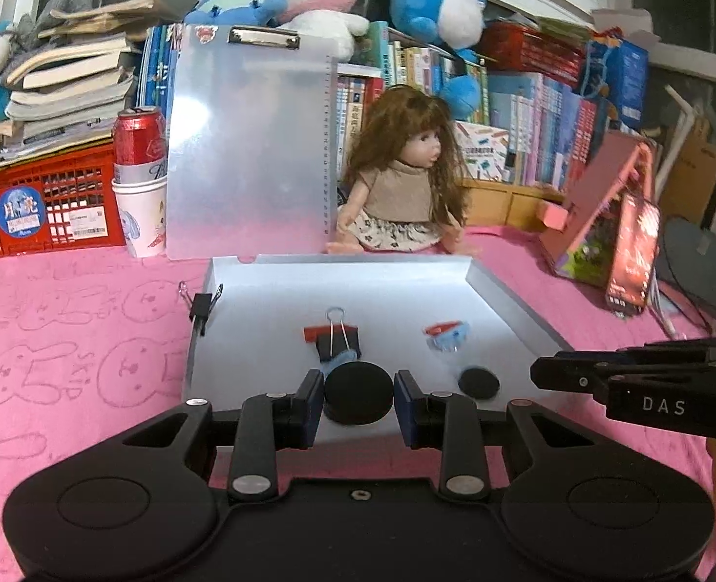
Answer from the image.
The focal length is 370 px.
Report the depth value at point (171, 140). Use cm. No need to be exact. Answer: 37 centimeters
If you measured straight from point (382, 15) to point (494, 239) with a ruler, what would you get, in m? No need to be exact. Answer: 0.45 meters
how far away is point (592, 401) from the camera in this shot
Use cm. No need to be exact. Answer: 27 centimeters
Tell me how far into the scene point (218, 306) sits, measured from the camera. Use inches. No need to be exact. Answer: 13 inches
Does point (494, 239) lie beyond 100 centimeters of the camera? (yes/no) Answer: no
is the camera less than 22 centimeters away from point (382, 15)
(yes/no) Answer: no
